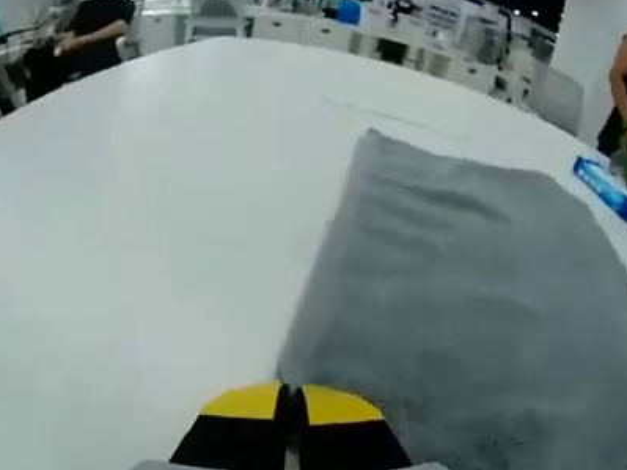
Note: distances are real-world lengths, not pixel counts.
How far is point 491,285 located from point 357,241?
0.096m

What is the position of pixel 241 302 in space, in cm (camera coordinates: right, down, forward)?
(-3.7, 3.5, 16.7)

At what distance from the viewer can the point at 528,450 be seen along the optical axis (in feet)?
0.363

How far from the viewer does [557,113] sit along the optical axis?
174.5cm

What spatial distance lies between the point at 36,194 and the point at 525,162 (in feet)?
2.049

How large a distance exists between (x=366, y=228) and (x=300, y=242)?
4.8cm

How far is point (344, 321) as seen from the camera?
0.527 ft

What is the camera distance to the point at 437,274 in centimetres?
19.9

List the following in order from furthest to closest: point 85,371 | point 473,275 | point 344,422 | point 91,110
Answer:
point 91,110
point 473,275
point 85,371
point 344,422

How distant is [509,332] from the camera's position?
0.555 ft

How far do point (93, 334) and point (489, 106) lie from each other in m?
0.935

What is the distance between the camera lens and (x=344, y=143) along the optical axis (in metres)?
0.344

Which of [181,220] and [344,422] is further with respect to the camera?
[181,220]

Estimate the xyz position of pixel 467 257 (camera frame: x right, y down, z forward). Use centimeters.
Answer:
(11.0, 1.5, 21.8)

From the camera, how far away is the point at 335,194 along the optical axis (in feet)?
0.859

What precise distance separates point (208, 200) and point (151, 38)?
287.1cm

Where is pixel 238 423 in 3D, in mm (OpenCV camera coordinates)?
(-20, 53, 81)

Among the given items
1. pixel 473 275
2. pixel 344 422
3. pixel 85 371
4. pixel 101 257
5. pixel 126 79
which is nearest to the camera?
pixel 344 422

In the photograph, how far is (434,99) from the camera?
617mm

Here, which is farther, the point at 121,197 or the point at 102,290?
the point at 121,197

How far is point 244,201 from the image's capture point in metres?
0.234

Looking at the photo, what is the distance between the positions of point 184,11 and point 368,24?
1.600 meters

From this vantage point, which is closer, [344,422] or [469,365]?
[344,422]
